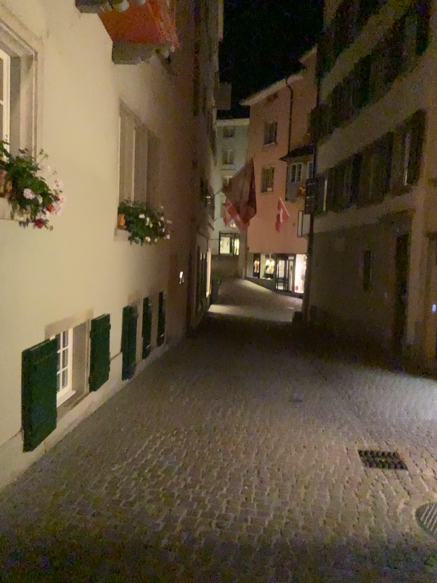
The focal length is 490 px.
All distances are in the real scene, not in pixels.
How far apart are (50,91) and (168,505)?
3.37m

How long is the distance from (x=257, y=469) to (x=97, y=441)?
4.97ft

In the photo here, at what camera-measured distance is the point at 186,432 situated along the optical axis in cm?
497

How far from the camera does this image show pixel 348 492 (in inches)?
151

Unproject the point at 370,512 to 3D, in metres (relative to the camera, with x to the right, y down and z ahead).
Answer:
(1.11, 1.65, 3.54)

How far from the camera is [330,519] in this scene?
3385 millimetres

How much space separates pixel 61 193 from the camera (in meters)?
4.49

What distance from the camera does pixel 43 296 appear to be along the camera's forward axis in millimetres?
4145

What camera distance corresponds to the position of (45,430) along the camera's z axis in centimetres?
423

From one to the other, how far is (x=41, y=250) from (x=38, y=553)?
2260 millimetres

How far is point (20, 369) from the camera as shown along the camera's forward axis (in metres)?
3.72

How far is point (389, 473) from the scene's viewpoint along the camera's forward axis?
14.0 ft

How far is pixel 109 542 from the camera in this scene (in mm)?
2928

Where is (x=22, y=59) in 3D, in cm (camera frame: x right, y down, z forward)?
(-152, -177, 381)

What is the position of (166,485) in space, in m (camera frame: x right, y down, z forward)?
(-0.40, 1.53, 3.74)

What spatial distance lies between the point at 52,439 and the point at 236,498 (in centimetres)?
187
